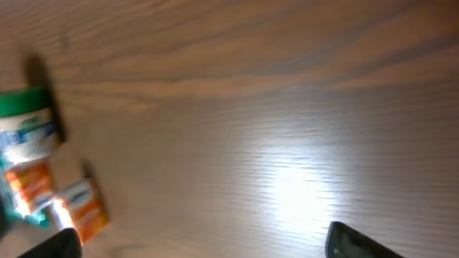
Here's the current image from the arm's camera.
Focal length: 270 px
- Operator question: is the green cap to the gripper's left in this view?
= Yes.
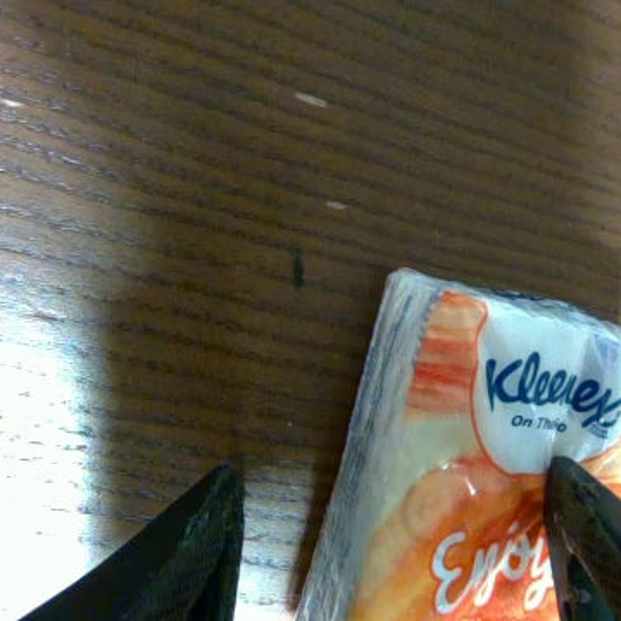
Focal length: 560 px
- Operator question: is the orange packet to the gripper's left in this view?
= No.
